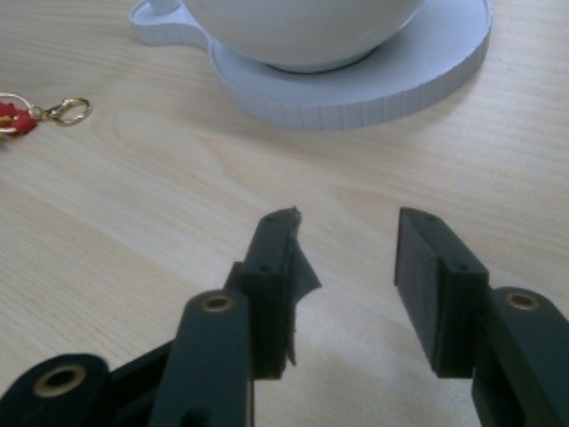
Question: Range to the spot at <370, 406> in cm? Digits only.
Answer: 11.7

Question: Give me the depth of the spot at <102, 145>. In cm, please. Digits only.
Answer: 22.7

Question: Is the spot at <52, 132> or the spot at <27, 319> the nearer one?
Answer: spot at <27, 319>

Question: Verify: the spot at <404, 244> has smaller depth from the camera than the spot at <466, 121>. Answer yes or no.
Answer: Yes

